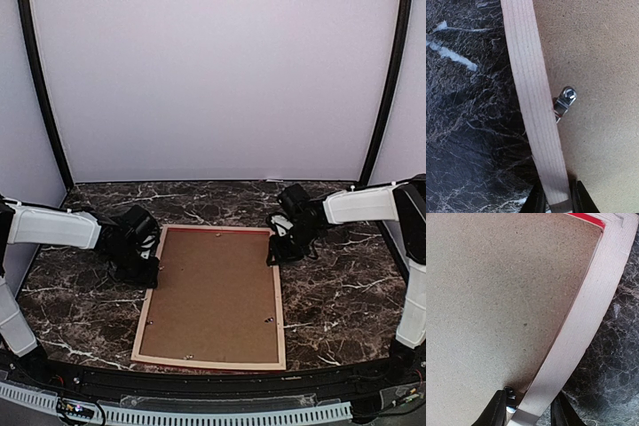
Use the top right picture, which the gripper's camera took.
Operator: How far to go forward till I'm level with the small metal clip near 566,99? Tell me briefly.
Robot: Something like 1.7 cm.
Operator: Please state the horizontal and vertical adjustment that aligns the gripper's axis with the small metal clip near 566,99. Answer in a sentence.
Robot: Go 0.3 cm to the right and 5.6 cm up.
